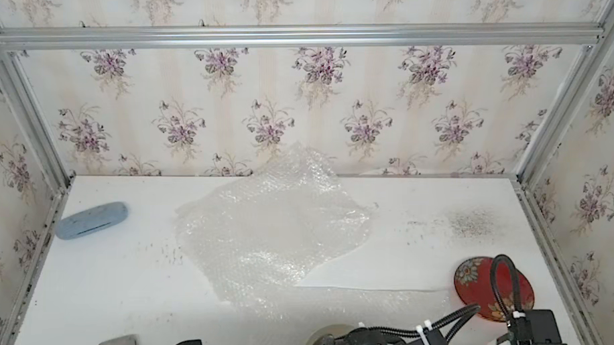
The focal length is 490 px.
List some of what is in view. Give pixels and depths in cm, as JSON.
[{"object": "bubble wrap around orange plate", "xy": [293, 208], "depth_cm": 114.5}]
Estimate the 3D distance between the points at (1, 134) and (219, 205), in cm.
47.6
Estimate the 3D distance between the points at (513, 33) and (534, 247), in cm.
46.9
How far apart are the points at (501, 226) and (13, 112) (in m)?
1.117
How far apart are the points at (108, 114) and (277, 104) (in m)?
0.387
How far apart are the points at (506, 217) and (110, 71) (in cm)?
96.2
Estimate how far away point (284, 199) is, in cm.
116.8
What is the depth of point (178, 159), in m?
1.213
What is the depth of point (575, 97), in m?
1.067
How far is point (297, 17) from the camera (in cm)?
96.7
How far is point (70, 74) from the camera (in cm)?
104.3
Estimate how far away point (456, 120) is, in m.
1.160
